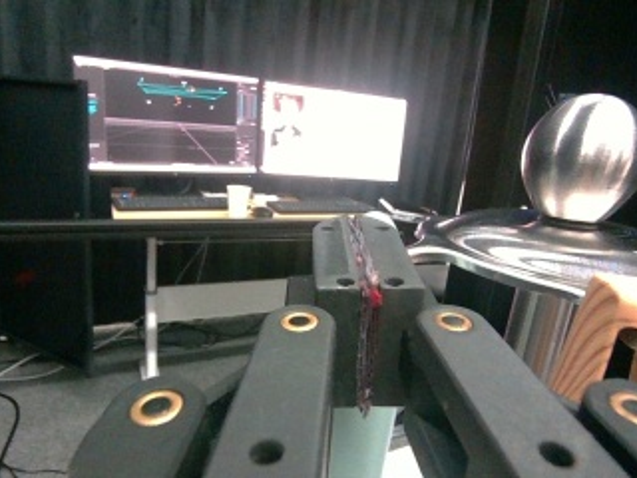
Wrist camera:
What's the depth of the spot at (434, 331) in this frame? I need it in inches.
2.8 inches
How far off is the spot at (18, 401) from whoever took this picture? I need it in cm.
148.9 centimetres
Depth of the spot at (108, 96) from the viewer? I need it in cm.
130.4 centimetres
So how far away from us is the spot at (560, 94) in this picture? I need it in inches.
53.2 inches
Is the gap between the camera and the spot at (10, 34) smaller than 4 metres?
yep
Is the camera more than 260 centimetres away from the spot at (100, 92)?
nope
